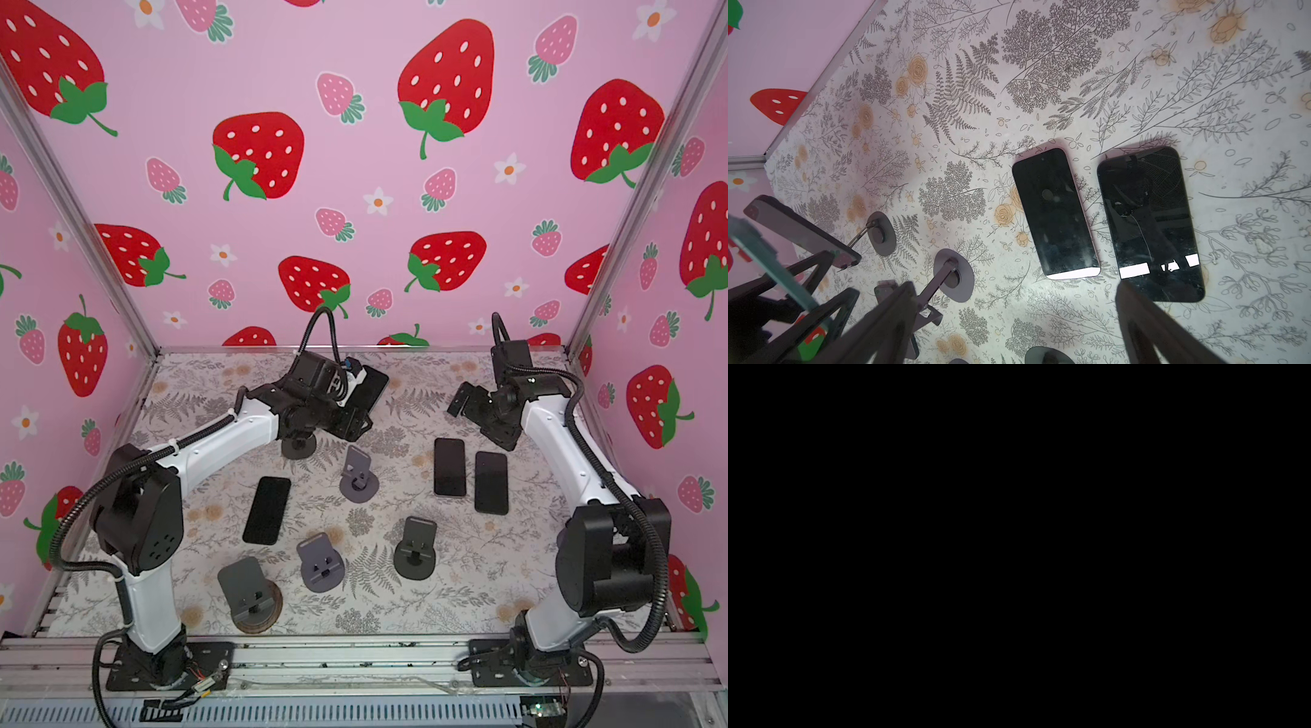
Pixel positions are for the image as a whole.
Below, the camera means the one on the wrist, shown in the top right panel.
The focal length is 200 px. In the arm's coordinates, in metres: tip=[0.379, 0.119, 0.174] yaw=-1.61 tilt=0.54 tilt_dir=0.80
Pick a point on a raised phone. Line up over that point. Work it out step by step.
Raised phone: pixel (800, 229)
Going straight down, the gripper lands at: (1072, 211)
Offset right in the image ≈ -0.361 m
Offset up in the image ≈ -0.042 m
Image right, in the arm's axes = (cos(yaw), sin(yaw)) = (cos(-1.61), sin(-1.61)) = (-0.039, -0.999)
Image up, in the arm's axes = (-sin(yaw), cos(yaw)) = (0.999, -0.039)
Move = offset right · image right + offset up · image up = -0.361 · (-0.039, -0.999) + (-0.042) · (0.999, -0.039) = (-0.028, 0.362) m
New position = tip + move = (0.379, 0.119) + (-0.028, 0.362) = (0.351, 0.481) m
Distance to move = √((-0.028)² + 0.362²) = 0.363 m
Lined up already (within 0.02 m)? 0.363 ≥ 0.02, so no
